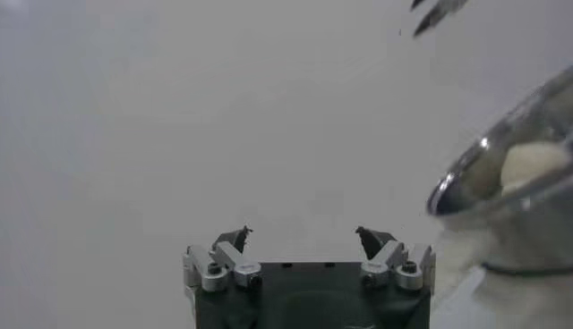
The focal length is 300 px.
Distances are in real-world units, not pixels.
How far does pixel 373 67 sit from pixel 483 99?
0.777ft

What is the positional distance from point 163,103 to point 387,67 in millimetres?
455

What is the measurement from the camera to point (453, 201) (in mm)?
380

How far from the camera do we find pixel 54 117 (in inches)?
22.07

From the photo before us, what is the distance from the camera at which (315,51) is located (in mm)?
591

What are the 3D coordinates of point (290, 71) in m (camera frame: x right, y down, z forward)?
(0.005, -0.188, 0.586)

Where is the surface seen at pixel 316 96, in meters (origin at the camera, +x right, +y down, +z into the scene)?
(0.056, -0.138, 0.583)

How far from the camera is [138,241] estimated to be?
0.547 metres

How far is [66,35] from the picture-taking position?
57.2cm

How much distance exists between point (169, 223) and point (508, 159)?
54.6 cm

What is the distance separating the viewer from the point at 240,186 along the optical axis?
564mm

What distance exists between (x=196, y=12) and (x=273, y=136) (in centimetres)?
29.8

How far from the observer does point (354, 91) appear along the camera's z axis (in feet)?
1.924

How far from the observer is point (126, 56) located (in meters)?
0.577

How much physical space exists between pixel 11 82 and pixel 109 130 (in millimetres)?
204

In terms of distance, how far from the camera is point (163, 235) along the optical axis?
54.9 centimetres

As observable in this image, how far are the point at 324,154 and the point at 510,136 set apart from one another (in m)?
0.293

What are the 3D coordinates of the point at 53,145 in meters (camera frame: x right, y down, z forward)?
(-0.448, -0.039, 0.556)
